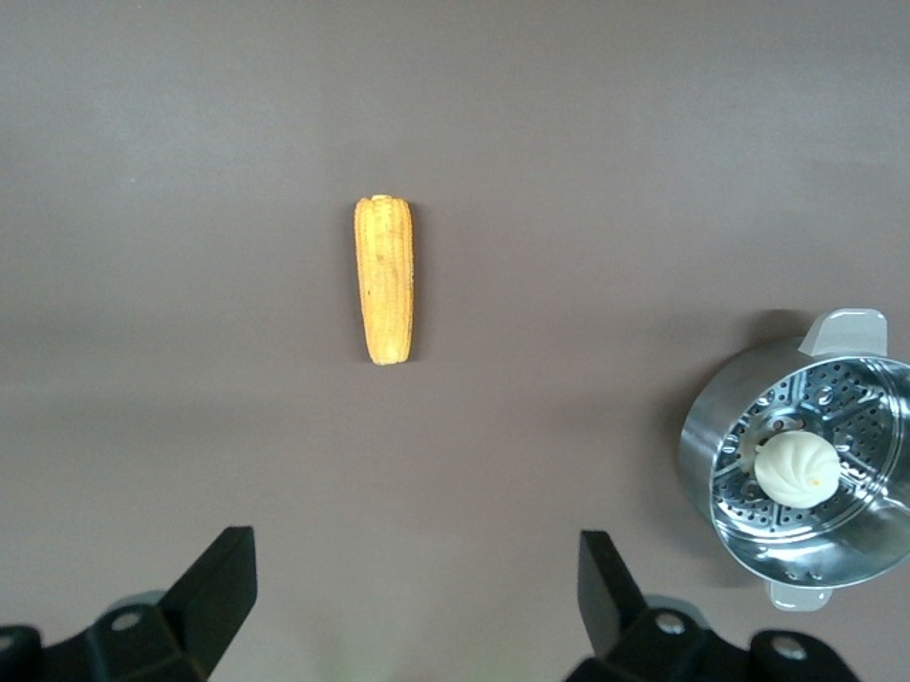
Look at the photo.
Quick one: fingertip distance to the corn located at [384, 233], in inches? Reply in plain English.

Around 14.1in to the corn.

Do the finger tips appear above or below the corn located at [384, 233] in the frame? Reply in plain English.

The finger tips appear below the corn located at [384, 233] in the frame.

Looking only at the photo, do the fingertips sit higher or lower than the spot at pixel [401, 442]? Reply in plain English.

In the photo, the fingertips appear lower than the spot at pixel [401, 442].

